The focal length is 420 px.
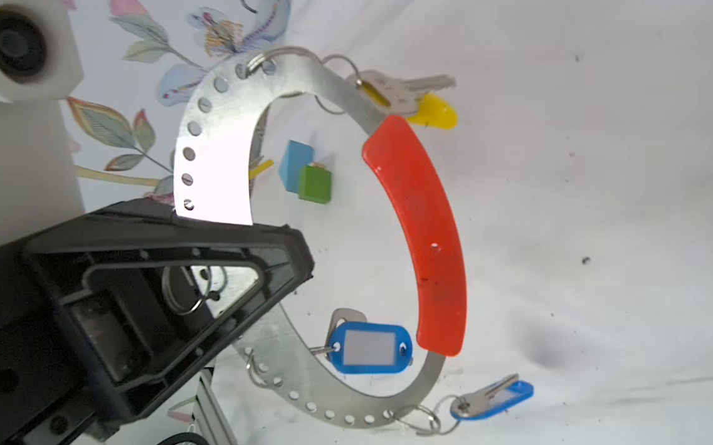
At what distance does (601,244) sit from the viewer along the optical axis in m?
0.194

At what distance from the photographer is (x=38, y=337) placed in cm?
15.3

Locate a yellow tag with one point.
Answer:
(435, 113)

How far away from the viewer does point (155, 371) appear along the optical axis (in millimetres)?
158

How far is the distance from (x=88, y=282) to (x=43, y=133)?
5.6 centimetres

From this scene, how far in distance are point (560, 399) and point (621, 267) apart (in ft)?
0.232

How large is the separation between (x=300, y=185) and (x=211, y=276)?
0.282 meters

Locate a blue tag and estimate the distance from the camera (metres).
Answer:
(370, 347), 0.153 metres

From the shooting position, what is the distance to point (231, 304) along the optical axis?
6.31 inches

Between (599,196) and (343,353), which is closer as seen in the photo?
(343,353)

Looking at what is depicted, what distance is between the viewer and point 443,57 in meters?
0.327

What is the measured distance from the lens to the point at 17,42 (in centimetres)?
15.7

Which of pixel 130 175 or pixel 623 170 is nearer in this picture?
pixel 623 170

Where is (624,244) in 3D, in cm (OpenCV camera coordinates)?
(12.9, 1.0, 18.4)

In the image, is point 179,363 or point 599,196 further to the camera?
point 599,196

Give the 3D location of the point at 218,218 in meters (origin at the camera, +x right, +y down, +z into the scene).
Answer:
(-0.048, -0.001, 0.163)

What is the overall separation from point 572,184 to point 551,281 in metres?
0.051

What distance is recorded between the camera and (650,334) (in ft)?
0.550

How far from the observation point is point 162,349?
16.6cm

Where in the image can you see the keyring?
(423,236)
